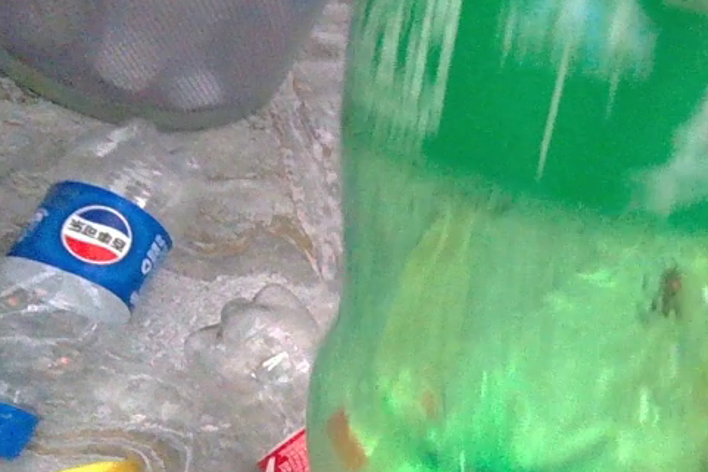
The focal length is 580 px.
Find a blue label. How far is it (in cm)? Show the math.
Position in the image: (84, 230)
Endpoints: (78, 276), (115, 194)
Size in pixels = √((115 - 78)² + (276 - 194)²) = 90 px
Physical size ≈ 4.0 cm
Depth = focal length · physical size / size in pixels = 580 · 4.0 / 90 = 25.8 cm
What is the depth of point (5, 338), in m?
0.224
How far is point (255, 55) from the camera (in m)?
0.336
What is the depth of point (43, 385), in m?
0.235
